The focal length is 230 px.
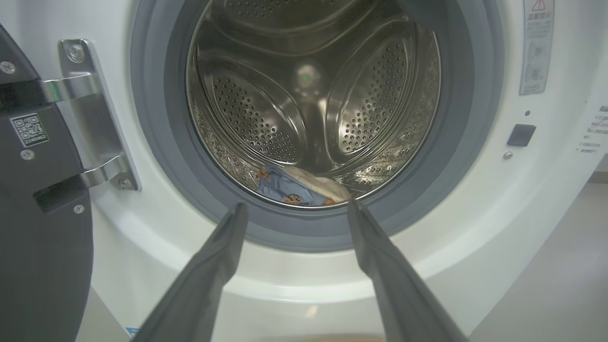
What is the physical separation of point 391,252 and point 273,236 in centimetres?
22.8

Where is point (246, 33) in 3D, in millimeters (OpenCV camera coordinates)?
(-118, -317, 480)

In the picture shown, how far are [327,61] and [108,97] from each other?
0.435 m

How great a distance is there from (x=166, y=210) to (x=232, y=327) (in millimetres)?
220

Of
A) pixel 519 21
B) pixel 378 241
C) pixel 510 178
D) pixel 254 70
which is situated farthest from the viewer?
pixel 254 70

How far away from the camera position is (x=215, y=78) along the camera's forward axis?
0.519 metres

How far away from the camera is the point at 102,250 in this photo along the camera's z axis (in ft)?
0.882

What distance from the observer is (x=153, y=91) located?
0.198 metres

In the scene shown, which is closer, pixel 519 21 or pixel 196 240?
pixel 519 21

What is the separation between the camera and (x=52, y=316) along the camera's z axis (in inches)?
7.12

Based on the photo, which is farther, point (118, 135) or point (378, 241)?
point (118, 135)

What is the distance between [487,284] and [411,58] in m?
0.462

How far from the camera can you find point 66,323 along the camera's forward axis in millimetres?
195

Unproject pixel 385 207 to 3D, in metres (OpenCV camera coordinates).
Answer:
(0.103, 0.029, 0.288)

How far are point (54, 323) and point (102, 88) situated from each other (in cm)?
20.4

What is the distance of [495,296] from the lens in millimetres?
336

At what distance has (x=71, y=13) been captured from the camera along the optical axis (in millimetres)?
165

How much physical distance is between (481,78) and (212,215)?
0.297 meters

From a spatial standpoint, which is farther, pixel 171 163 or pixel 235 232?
pixel 171 163

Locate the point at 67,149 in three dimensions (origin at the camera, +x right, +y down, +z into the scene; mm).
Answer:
(-186, -28, 177)

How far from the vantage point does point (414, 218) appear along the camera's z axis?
10.90 inches

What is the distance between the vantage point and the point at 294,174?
452mm

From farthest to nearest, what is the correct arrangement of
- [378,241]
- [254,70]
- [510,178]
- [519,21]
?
[254,70], [510,178], [519,21], [378,241]
